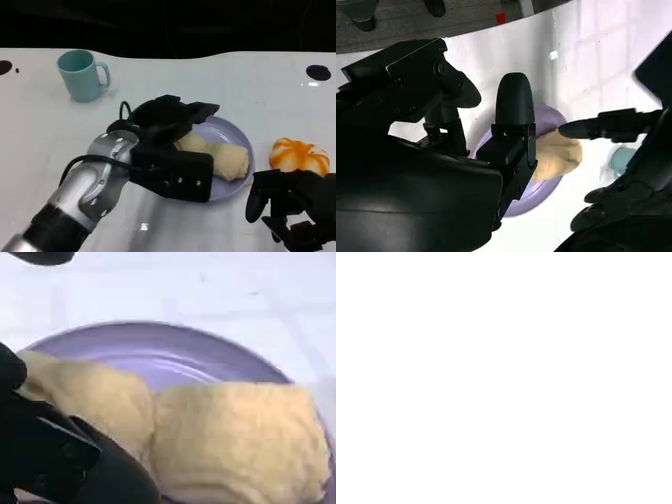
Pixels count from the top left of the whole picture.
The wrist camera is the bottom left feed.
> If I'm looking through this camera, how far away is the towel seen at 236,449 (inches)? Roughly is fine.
8 inches.
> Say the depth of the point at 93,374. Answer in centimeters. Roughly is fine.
21 centimeters.
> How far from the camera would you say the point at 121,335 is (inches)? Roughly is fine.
12 inches.
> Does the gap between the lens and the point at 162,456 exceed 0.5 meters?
Nope.
